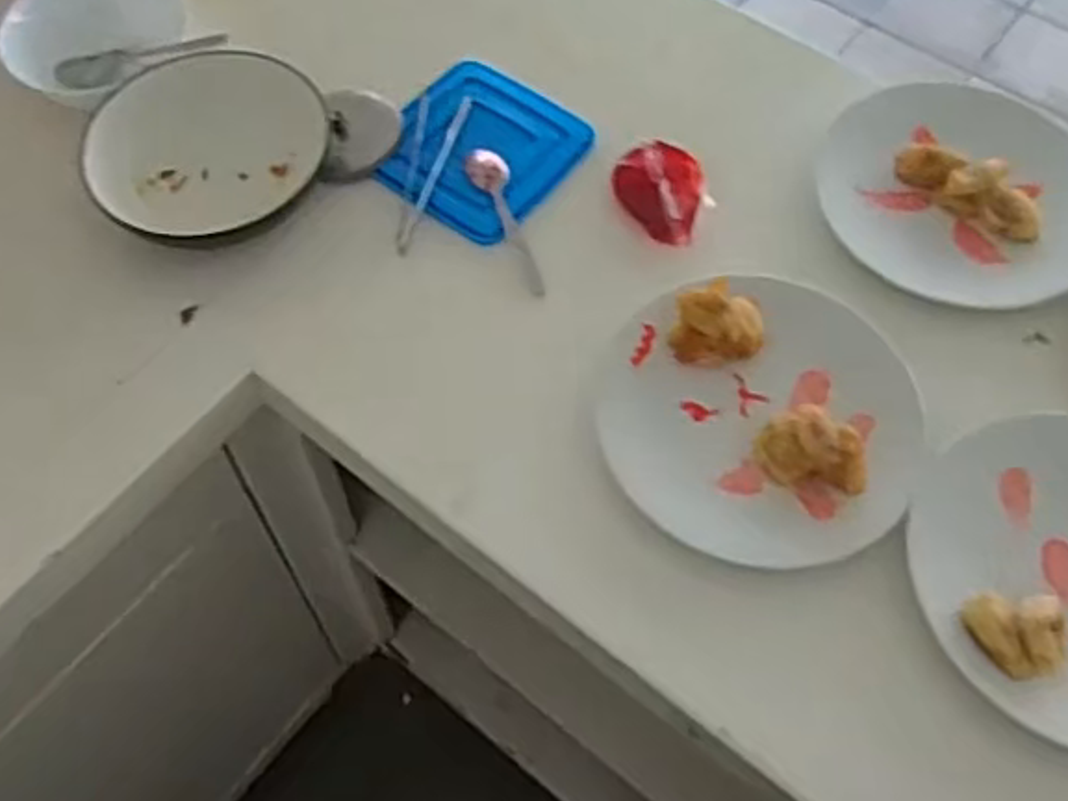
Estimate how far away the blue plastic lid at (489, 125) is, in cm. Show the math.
Edges: (403, 108), (549, 197)
Actual size ~ 12.9 cm
Size in pixels = sqrt((549 - 403)**2 + (197 - 108)**2) = 171 px
Focal length ~ 1110 px
Depth = focal length * actual size / size in pixels = 1110 * 12.9 / 171 = 83.7 cm
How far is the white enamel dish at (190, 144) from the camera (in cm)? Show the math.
Edges: (80, 145), (329, 144)
Actual size ~ 18.1 cm
Size in pixels = sqrt((329 - 80)**2 + (145 - 144)**2) = 249 px
Depth = focal length * actual size / size in pixels = 1110 * 18.1 / 249 = 80.7 cm
